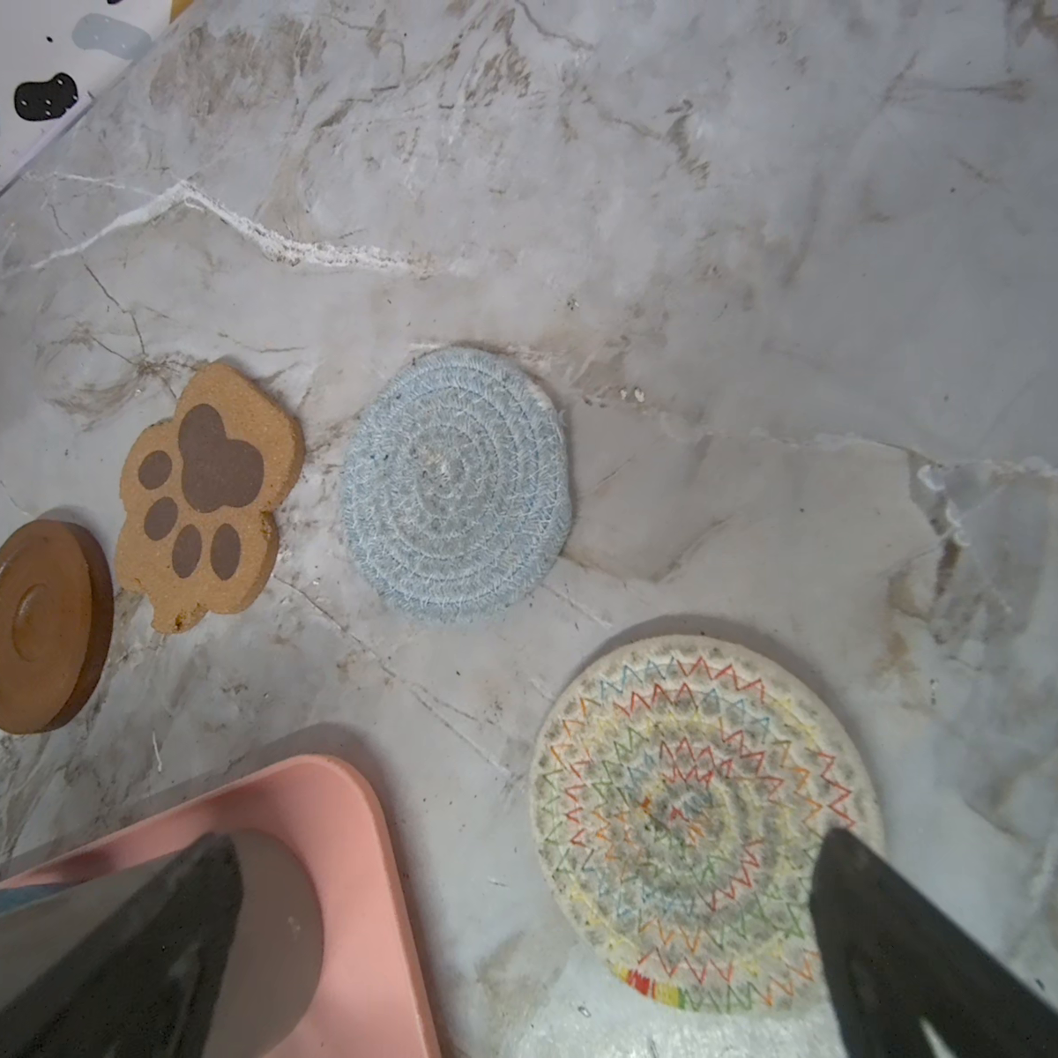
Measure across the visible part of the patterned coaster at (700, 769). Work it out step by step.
Real span ≈ 10.5 cm
Opposite edges: (634, 986), (763, 658)
Span in pixels = √((763 - 634)² + (986 - 658)²) = 352 px
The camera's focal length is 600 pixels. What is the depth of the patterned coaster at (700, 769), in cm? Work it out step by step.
Depth = focal length × real span / span in pixels = 600 × 10.5 / 352 = 17.9 cm
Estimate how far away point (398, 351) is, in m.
0.265
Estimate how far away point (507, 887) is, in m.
0.214
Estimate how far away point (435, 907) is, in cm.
22.3
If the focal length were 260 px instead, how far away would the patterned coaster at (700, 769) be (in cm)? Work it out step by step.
Depth = focal length × real span / span in pixels = 260 × 10.5 / 352 = 7.8 cm
